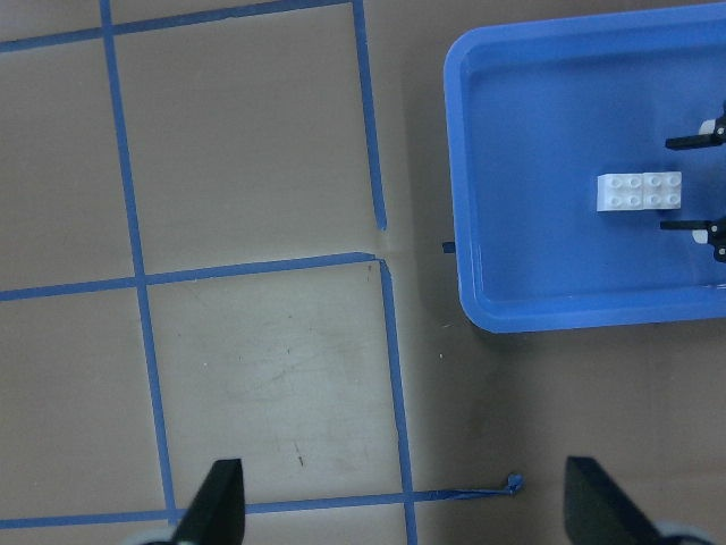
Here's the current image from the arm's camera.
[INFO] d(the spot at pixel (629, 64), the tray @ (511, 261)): 204mm
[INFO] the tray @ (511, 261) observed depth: 493mm
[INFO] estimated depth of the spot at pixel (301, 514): 526mm
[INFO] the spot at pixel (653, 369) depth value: 492mm
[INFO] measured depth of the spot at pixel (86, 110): 509mm
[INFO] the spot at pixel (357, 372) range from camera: 512mm
